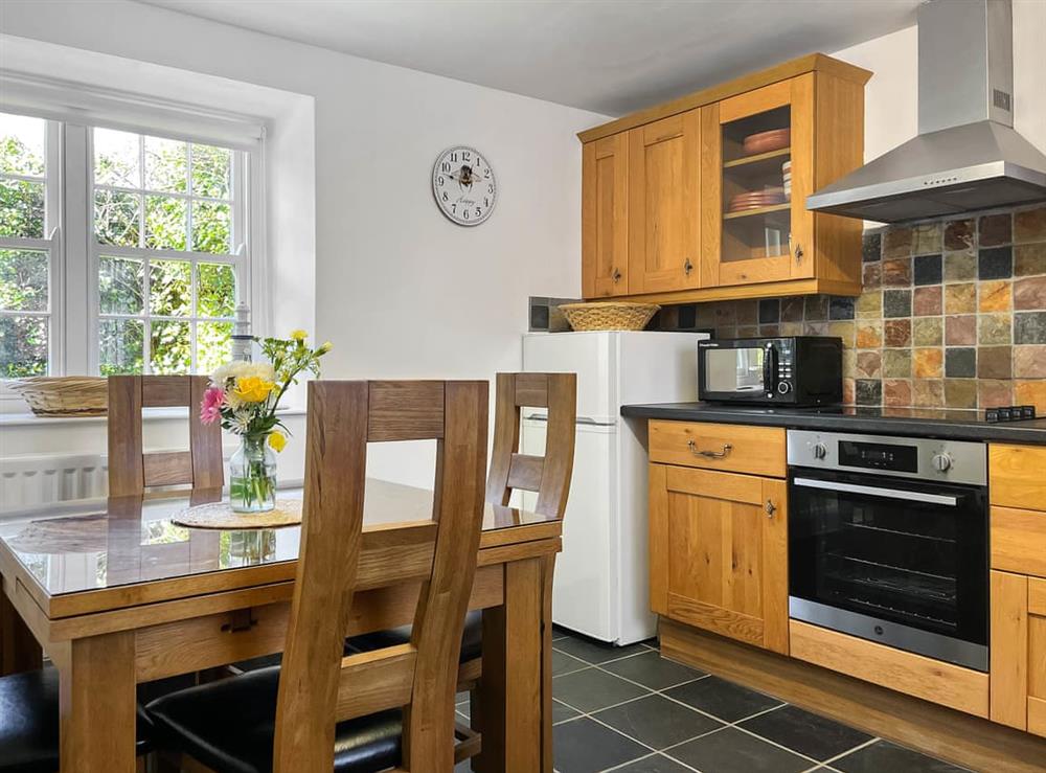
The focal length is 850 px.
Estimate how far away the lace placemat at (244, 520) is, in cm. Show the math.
Opposite edges: (171, 518), (301, 513)
Physical size ≈ 28.8 cm
Size in the image = √((301 − 171)² + (518 − 513)²) = 130 px
Distance = focal length × physical size ÷ size in the image = 850 × 28.8 ÷ 130 = 188.3 cm
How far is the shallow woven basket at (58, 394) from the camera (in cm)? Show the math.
Opposite edges: (8, 387), (107, 387)
Physical size ≈ 32.7 cm
Size in the image = 107 − 8 = 99 px
Distance = focal length × physical size ÷ size in the image = 850 × 32.7 ÷ 99 = 280.8 cm
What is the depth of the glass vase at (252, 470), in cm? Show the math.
Opposite edges: (253, 438), (252, 513)
Physical size ≈ 17.0 cm
Size in the image = √((253 − 252)² + (513 − 438)²) = 75 px
Distance = focal length × physical size ÷ size in the image = 850 × 17.0 ÷ 75 = 192.7 cm
